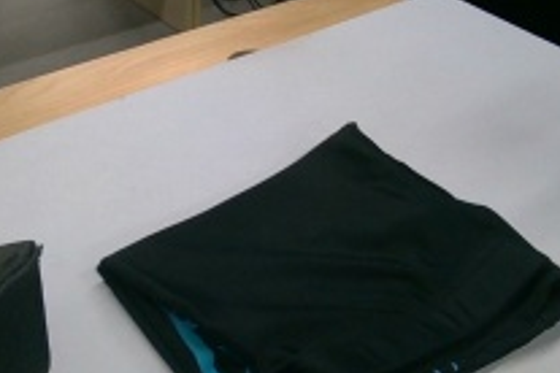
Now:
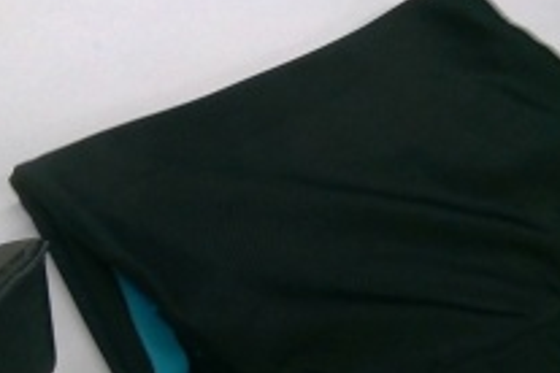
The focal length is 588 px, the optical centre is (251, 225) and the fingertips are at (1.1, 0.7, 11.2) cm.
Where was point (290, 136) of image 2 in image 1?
[259, 228]
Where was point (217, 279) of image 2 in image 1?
[225, 306]
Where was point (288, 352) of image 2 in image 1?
[267, 338]
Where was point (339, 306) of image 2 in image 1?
[293, 313]
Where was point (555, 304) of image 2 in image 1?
[416, 304]
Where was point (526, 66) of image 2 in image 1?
[391, 175]
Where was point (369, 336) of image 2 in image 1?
[310, 326]
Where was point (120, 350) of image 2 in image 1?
[173, 352]
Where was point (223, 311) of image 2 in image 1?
[230, 321]
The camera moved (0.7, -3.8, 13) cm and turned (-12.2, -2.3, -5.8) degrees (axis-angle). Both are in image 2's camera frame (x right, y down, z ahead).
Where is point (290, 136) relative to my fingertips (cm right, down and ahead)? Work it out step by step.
Match in image 1: (259, 228)
Lens distortion: small
Without the rotation = (259, 228) rotated by (12.2, 2.3, 5.8) degrees = (289, 103)
Shift in y = 103 - 136 = -33 px
Pixels from centre = 103 - 225 = -122 px
Depth = (focal length × move down - pixels from centre × move ahead) / shift = (588 × (-3.8) - (-122) × 13) / (-33) = (-2234.4 - (-1586)) / (-33) = -648.4 / (-33) = 19.6 cm
Right of the camera = (x - centre x) × depth / focal length = (290 - 251) × 19.6 / 588 = 1.3 cm
Down from the camera = (y - centre y) × depth / focal length = (136 - 225) × 19.6 / 588 = -3.0 cm
From the fingertips = (right, down, depth) - fingertips = (1.3, -3.0, 19.6) - (1.1, 0.7, 11.2) = (0.2, -3.7, 8.4) cm
Between the fingers? no
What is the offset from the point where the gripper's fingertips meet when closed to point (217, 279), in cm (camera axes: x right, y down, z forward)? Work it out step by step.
Match in image 1: (225, 306)
Lens distortion: small
Without the rotation = (225, 306) rotated by (12.2, 2.3, 5.8) degrees = (247, 179)
Shift in y = 179 - 279 = -100 px
Pixels from centre = 179 - 225 = -46 px
Depth = (focal length × move down - pixels from centre × move ahead) / shift = (588 × (-3.8) - (-46) × 13) / (-100) = (-2234.4 - (-598)) / (-100) = -1636.4 / (-100) = 16.4 cm
Right of the camera = (x - centre x) × depth / focal length = (217 - 251) × 16.4 / 588 = -0.9 cm
Down from the camera = (y - centre y) × depth / focal length = (279 - 225) × 16.4 / 588 = 1.5 cm
From the fingertips = (right, down, depth) - fingertips = (-0.9, 1.5, 16.4) - (1.1, 0.7, 11.2) = (-2.0, 0.8, 5.2) cm
Between the fingers? no
